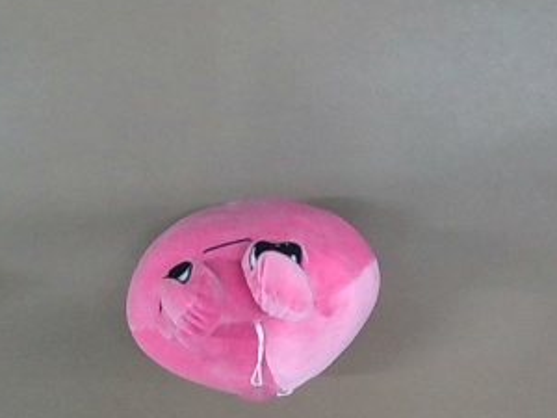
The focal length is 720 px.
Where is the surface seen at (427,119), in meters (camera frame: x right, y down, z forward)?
(0.127, -0.076, 0.600)

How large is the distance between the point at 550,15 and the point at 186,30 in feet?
1.008

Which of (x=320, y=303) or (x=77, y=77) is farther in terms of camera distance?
(x=77, y=77)

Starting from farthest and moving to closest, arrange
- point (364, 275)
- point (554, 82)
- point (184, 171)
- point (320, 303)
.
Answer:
1. point (184, 171)
2. point (554, 82)
3. point (364, 275)
4. point (320, 303)

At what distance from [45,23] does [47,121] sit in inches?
3.27

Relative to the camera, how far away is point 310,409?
0.644 metres

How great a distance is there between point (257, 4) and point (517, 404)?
0.414 metres

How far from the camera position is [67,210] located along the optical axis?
2.134 ft

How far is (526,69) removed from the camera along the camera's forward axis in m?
0.584

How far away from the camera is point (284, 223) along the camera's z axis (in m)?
0.513

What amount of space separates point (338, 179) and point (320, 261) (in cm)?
13.5

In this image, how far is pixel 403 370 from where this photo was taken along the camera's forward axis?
0.628m

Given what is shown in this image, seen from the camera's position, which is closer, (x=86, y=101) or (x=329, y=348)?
(x=329, y=348)

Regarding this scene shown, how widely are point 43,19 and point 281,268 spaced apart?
1.117 feet

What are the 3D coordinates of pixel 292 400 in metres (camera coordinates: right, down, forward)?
(0.014, 0.169, 0.645)

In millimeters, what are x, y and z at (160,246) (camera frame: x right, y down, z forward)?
(-84, 27, 539)

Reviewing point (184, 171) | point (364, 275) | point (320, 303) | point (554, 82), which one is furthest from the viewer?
point (184, 171)

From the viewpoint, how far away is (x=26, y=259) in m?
0.660

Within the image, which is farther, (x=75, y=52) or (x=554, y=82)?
(x=75, y=52)

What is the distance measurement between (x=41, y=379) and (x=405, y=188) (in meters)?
0.365

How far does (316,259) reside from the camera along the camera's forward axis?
0.497 meters

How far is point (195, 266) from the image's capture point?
469 mm

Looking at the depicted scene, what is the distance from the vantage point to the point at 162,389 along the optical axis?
25.94 inches
